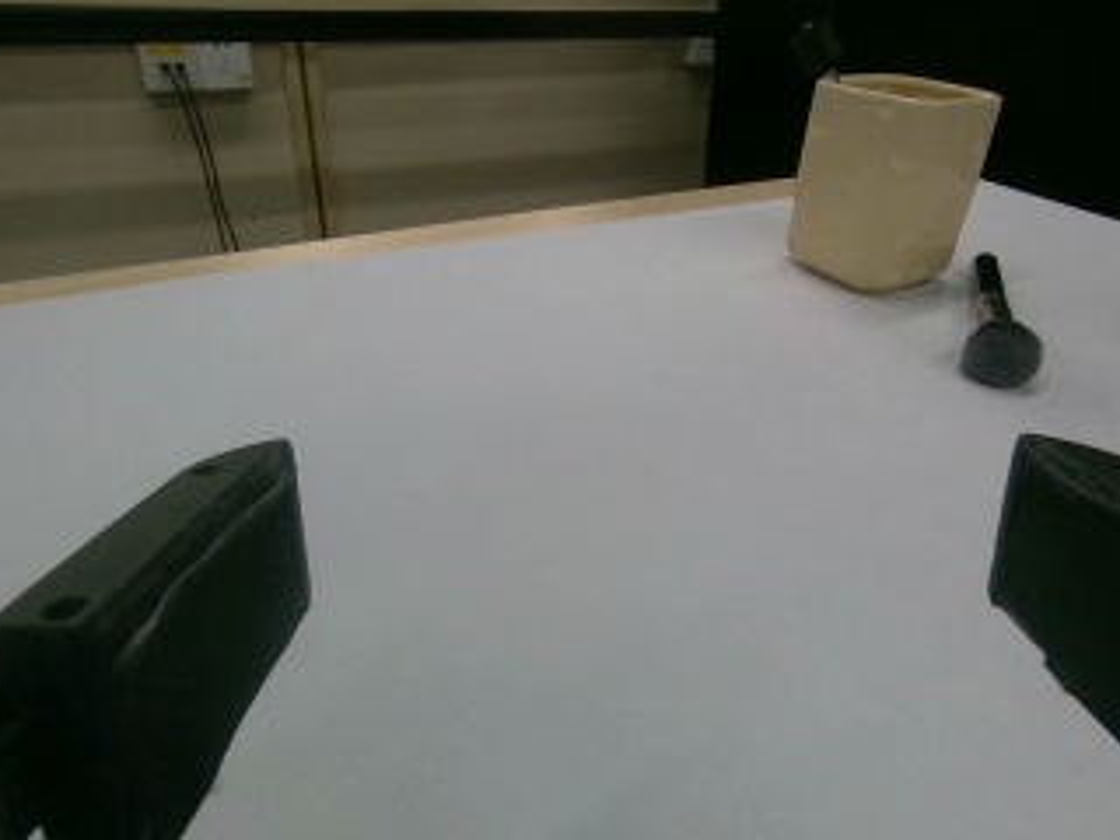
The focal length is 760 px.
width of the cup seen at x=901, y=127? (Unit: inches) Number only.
3.7
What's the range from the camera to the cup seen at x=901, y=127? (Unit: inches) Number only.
15.3
